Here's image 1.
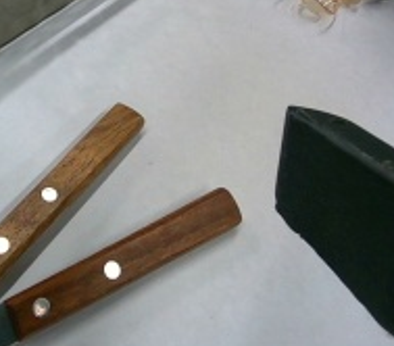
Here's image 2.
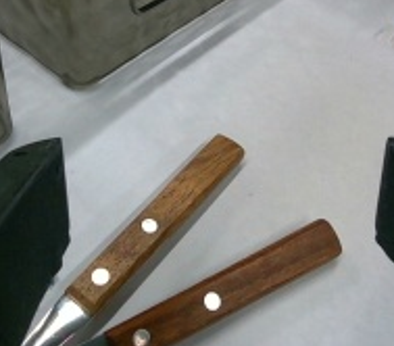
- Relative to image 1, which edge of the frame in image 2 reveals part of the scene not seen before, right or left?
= left
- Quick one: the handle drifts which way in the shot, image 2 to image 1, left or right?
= left
